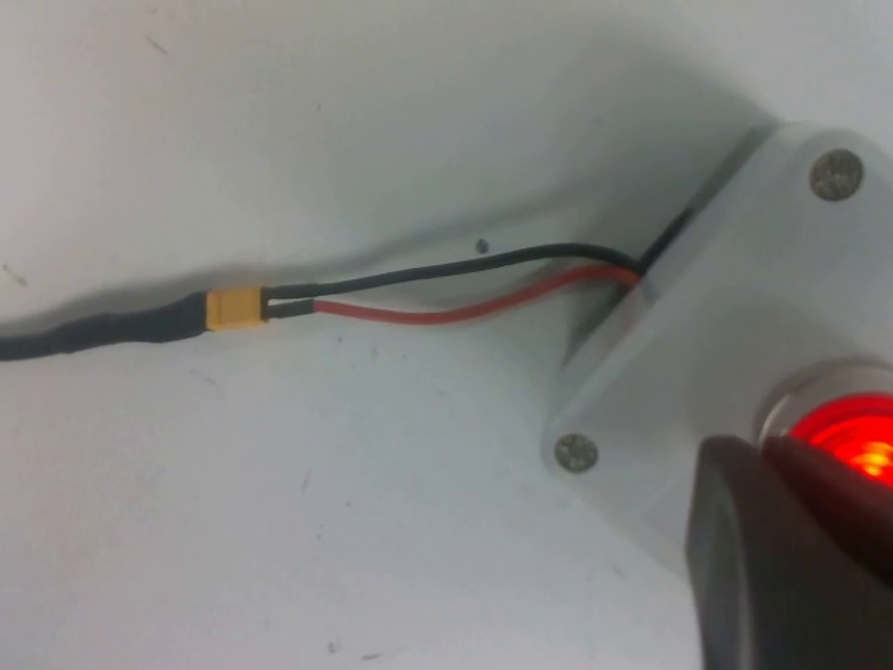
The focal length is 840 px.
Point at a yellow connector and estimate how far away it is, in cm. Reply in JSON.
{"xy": [235, 309], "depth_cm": 21.8}
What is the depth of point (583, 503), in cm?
21.7
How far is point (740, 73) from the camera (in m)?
0.182
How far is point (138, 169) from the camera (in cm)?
21.8
